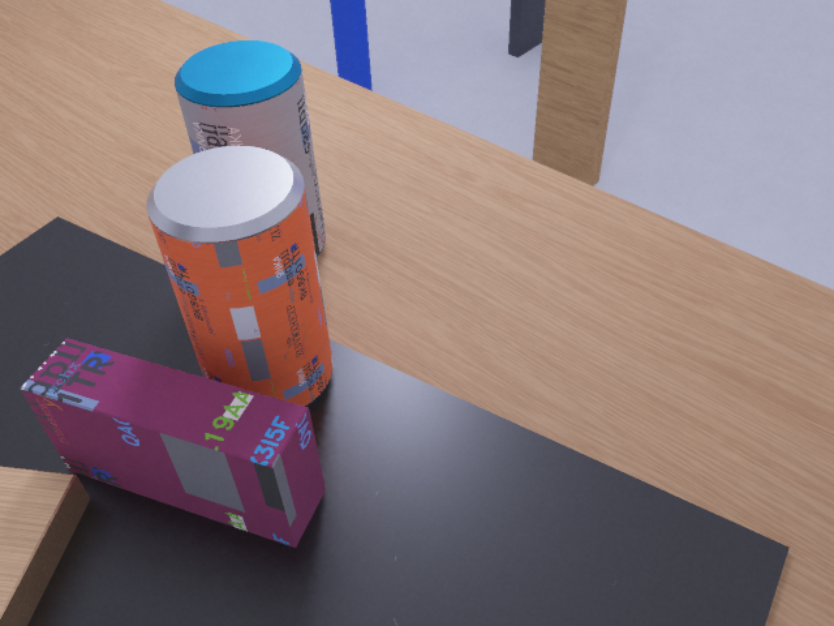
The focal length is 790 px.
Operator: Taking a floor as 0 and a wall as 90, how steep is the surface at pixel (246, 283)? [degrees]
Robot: 90
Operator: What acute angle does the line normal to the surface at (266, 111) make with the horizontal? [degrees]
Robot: 0
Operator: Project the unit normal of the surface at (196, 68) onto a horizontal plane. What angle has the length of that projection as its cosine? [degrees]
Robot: 90
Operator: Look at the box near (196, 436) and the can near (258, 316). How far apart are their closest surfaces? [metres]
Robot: 0.022
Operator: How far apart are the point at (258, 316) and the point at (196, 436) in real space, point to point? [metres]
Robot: 0.059
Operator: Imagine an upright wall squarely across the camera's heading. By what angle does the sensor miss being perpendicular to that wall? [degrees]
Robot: 45
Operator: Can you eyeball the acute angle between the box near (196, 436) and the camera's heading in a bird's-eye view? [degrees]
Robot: 68
